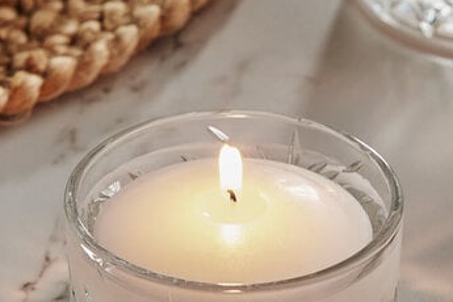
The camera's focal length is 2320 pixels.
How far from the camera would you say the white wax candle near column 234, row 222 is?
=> About 0.653 metres
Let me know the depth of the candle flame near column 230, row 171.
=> About 0.666 metres
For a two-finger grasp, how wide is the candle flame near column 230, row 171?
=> About 0.006 metres
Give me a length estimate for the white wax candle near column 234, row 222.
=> About 0.077 metres
